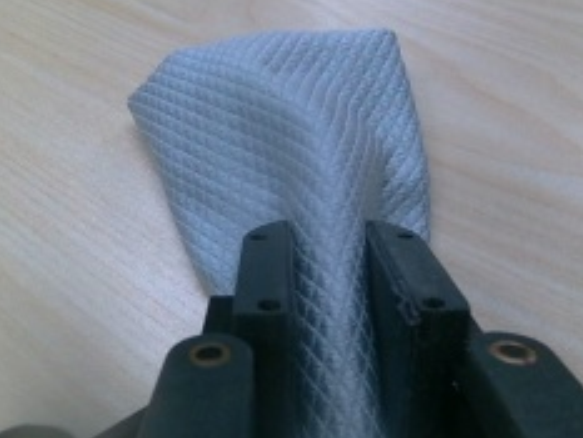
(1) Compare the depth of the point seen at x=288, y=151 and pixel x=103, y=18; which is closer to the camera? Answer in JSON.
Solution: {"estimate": "point seen at x=288, y=151"}
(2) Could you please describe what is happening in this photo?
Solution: A robot gripper with dark fingers is holding a pale blue-grey cloth that has a textured diamond pattern. The cloth is pinched into a fold between the fingers and spreads out beyond them. Beneath it is a light surface with a wood grain.
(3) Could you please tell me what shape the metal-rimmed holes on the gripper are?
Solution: The metal-rimmed holes are round.
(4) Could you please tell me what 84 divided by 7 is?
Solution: It is 12
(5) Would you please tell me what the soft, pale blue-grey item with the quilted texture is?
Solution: A piece of cloth
